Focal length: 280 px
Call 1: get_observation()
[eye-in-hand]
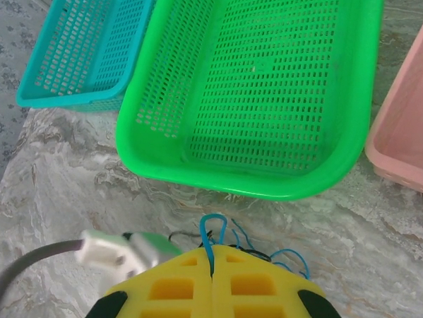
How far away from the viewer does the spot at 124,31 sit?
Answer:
21.7 inches
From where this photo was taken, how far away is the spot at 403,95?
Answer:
9.8 inches
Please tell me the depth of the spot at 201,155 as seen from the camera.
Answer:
14.9 inches
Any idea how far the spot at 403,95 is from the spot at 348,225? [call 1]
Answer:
5.2 inches
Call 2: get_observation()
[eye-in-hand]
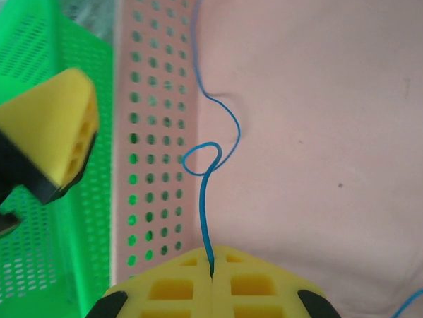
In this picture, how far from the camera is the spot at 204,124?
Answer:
9.7 inches
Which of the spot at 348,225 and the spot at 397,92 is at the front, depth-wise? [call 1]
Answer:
the spot at 397,92
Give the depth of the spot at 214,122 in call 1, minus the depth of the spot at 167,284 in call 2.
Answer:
12.2 inches
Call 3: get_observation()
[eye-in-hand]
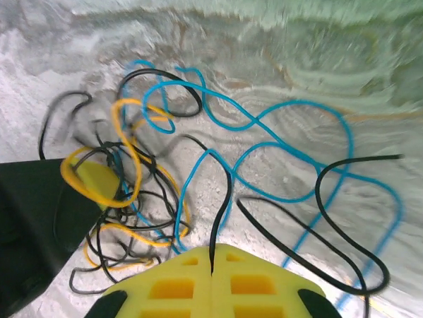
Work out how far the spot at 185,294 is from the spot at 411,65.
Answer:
4.9 inches
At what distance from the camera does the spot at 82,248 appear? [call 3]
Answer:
8.1 inches
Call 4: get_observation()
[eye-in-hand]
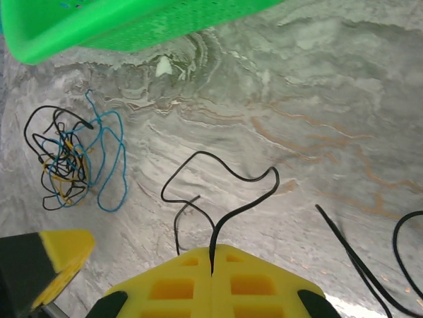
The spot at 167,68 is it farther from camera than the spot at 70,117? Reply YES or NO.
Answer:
NO
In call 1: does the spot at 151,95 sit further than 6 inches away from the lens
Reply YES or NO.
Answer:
YES
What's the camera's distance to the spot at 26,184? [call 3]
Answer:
5.1 inches
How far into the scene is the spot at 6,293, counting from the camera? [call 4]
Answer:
7.6 inches
